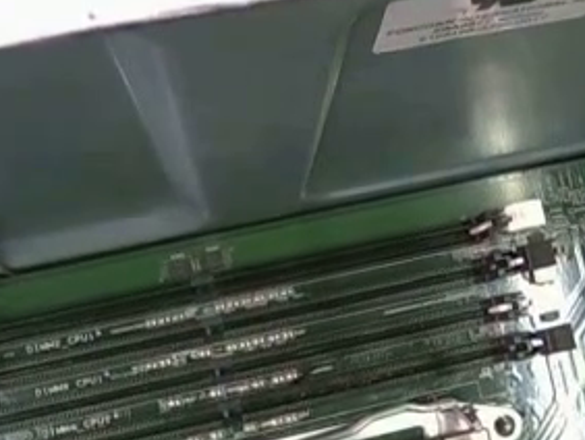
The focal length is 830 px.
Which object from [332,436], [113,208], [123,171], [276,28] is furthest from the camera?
[332,436]

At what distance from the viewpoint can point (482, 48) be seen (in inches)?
4.57

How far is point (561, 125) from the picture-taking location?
0.568 feet

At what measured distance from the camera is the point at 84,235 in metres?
0.19

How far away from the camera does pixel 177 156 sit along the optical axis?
13.9 centimetres

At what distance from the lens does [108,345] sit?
0.652 feet

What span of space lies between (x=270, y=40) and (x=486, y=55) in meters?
0.04

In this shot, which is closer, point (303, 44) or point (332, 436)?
point (303, 44)

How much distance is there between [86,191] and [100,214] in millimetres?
19

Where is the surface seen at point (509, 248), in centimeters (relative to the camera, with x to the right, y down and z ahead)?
(5.3, 0.7, 20.0)

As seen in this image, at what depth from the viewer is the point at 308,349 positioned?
20.1 centimetres

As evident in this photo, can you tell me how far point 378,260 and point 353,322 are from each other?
17 millimetres

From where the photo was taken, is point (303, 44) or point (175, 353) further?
point (175, 353)

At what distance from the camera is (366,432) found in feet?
0.65

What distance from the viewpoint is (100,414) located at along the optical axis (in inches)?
7.76

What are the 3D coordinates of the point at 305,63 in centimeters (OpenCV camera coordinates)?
(0.2, -2.0, 10.8)

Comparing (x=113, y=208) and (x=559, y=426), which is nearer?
(x=113, y=208)

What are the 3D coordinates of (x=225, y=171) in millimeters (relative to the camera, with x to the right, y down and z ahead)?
(-12, -9, 155)

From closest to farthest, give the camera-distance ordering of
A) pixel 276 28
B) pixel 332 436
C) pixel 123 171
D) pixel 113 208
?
pixel 276 28
pixel 123 171
pixel 113 208
pixel 332 436

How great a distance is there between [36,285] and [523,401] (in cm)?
12.4

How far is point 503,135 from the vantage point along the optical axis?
172mm
